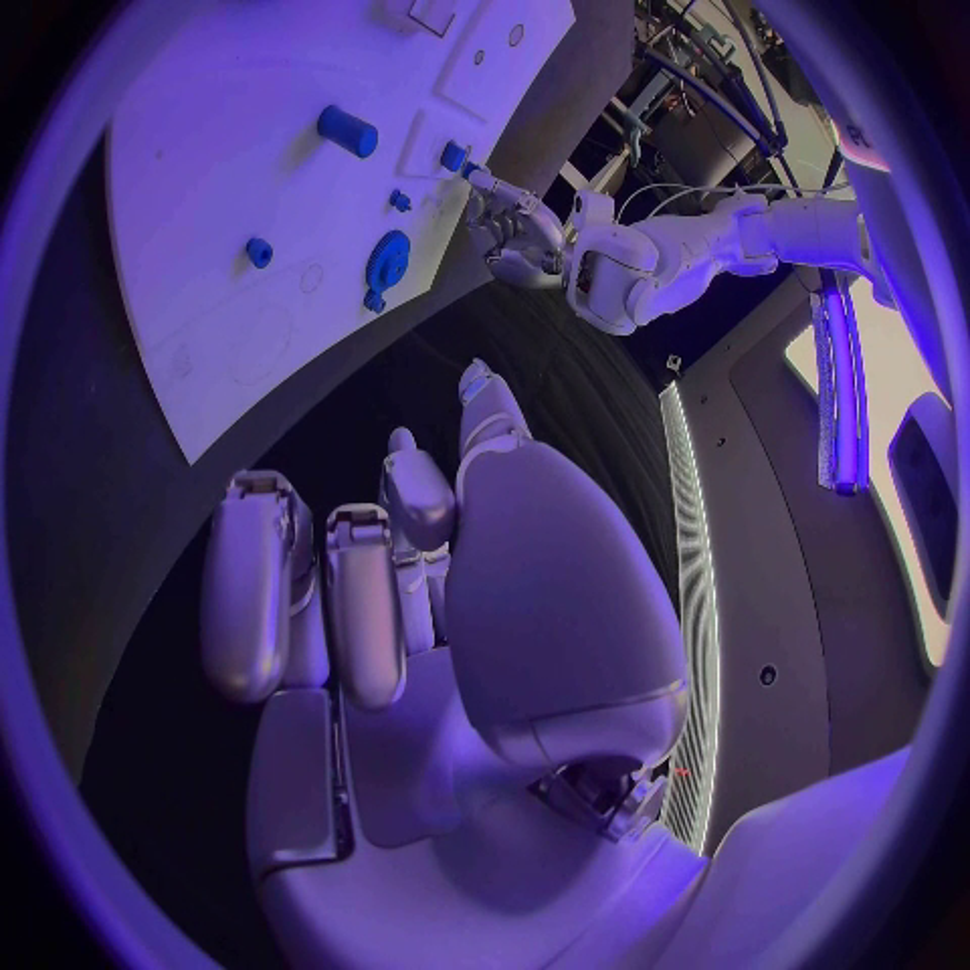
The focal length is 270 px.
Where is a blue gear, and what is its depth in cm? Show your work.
Location: (389, 261)
Endpoints: (366, 305), (403, 233)
Size in the image = sqrt((403 - 366)^2 + (305 - 233)^2) = 81 px
True size ≈ 7.6 cm
Depth = focal length * true size / size in the image = 270 * 7.6 / 81 = 25.3 cm
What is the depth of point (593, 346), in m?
1.767
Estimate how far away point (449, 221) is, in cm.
30.6
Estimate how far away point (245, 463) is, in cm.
24.8
